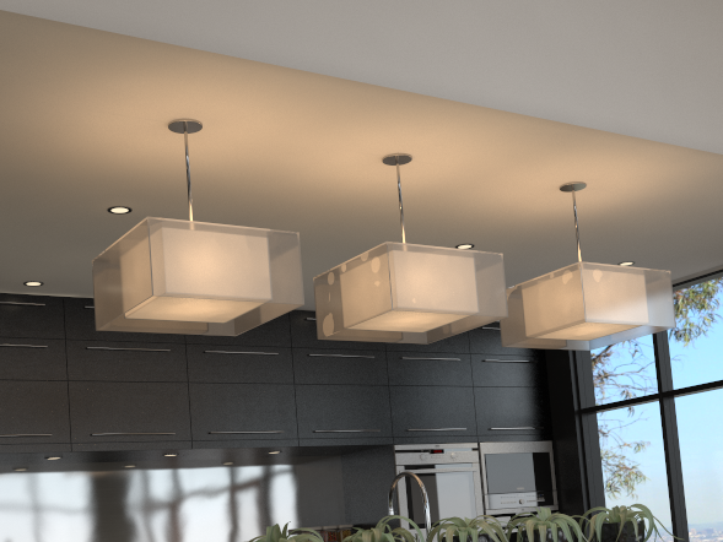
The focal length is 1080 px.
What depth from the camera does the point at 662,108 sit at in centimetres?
454

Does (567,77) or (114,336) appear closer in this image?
(567,77)

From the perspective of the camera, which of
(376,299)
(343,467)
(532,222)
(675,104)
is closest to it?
(376,299)

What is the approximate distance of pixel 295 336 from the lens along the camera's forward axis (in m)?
6.94

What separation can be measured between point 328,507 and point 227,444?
133cm

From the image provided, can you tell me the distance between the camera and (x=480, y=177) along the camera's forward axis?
475 centimetres

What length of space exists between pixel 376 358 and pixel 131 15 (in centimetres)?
418

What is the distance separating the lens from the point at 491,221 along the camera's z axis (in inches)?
213

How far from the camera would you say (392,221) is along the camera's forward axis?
529 cm

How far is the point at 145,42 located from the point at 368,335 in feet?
5.28

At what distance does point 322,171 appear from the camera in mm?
4539

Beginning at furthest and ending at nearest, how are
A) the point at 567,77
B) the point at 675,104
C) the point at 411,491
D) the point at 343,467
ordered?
1. the point at 343,467
2. the point at 411,491
3. the point at 675,104
4. the point at 567,77

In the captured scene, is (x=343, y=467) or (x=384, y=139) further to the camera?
(x=343, y=467)

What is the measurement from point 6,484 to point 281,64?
3913 millimetres

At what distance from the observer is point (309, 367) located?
22.8 ft

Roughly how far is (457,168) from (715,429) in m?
3.17

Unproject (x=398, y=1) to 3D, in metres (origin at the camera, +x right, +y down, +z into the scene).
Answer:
(0.13, -0.91, 3.90)

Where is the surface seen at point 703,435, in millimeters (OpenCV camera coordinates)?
(2211, 1053, 6841)

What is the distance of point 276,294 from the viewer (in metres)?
3.69

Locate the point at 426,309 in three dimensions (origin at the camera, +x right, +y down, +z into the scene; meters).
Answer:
(0.24, 0.14, 4.01)

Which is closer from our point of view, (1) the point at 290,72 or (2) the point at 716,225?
(1) the point at 290,72

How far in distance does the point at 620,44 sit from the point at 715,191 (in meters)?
1.09

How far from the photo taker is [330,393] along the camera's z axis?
698 centimetres
